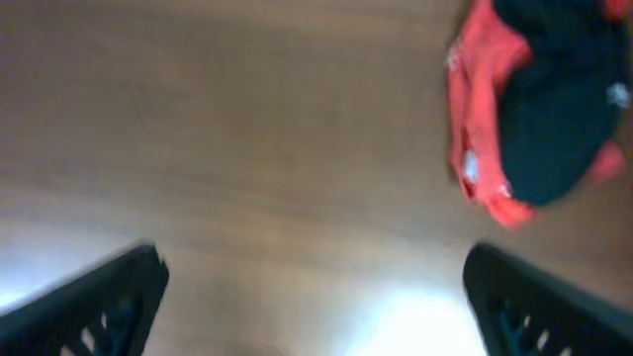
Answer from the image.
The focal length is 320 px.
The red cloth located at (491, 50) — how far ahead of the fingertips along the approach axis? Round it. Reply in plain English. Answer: Approximately 0.37 m.
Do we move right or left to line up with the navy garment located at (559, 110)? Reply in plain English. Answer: The navy garment located at (559, 110)? right.
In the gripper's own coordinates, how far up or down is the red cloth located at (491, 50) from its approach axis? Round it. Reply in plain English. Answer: It's 0.05 m up.
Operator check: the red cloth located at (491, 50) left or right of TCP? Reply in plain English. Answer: I'm going with right.
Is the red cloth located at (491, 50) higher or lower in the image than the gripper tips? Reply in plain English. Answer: The red cloth located at (491, 50) is higher in the image.
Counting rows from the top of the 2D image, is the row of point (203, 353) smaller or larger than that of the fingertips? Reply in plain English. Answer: The row number is larger for point (203, 353).
